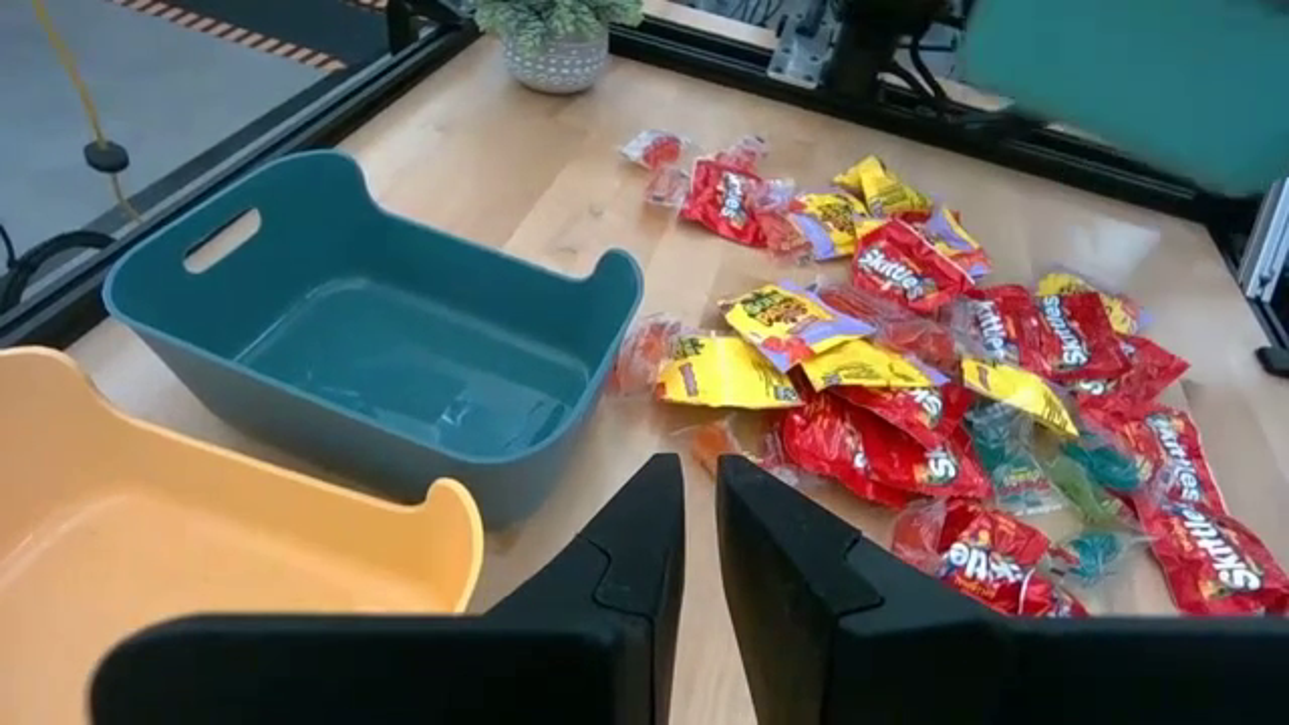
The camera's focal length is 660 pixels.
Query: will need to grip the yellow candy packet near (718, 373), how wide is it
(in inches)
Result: Around 2.7 inches.
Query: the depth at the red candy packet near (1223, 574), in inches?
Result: Around 12.7 inches.
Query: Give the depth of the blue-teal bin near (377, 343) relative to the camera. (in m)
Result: Around 0.358 meters.
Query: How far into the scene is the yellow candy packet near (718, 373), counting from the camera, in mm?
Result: Around 362 millimeters.
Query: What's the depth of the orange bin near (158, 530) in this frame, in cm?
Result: Around 27.1 centimeters.
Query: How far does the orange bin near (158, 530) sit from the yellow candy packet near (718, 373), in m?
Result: Around 0.268 meters.
